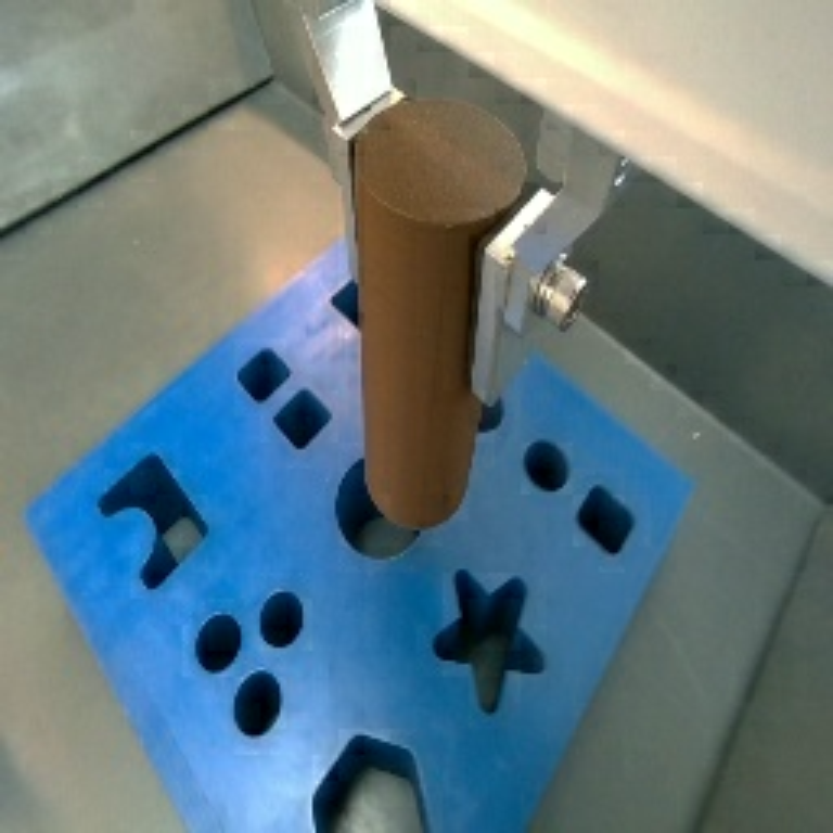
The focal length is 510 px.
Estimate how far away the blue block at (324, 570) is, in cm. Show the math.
Physical size: about 24.0 cm
Edges: (105, 444), (579, 718)
Size in the image = sqrt((579 - 105)^2 + (718 - 444)^2) = 547 px
Distance from the camera = focal length * physical size / size in the image = 510 * 24.0 / 547 = 22.4 cm
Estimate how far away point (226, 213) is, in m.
0.421
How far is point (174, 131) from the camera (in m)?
0.470
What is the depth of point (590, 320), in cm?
36.8
